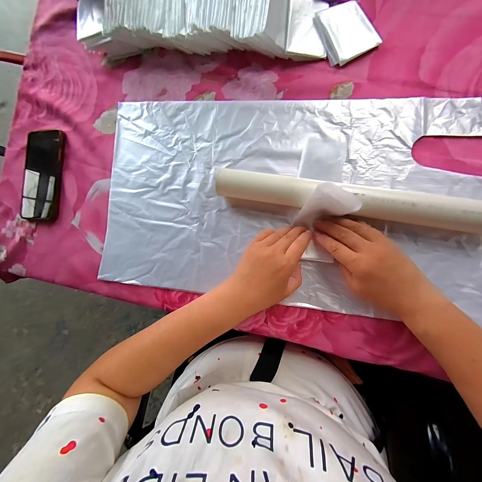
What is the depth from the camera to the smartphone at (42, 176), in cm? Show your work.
Edge pixels: (47, 130), (38, 221)
Physical span across the view: about 16.9 cm
Span in the image = sqrt((47 - 38)^2 + (221 - 130)^2) = 91 px
Focal length: about 210 px
Distance = focal length * physical span / span in the image = 210 * 16.9 / 91 = 39.0 cm
